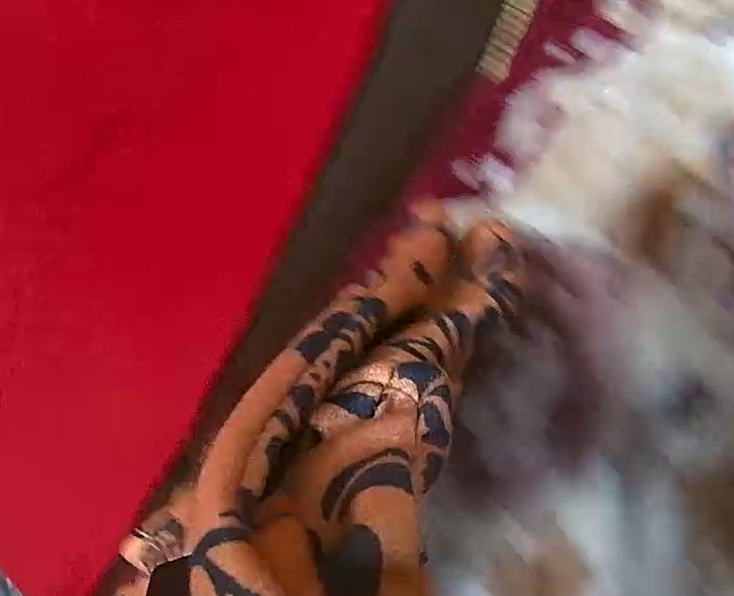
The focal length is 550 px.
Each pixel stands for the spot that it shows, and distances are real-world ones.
From the spot at pixel column 626, row 435 to the spot at pixel column 527, row 555 it is 6 cm.
The spot at pixel column 393, row 29 lies at roughly 34 cm from the camera.
Of the two, the spot at pixel column 169, row 286 and the spot at pixel column 660, row 326, the one nearest the camera is the spot at pixel column 660, row 326.
Measured point to point, the spot at pixel column 660, row 326 and the spot at pixel column 169, row 286 are 37 cm apart.
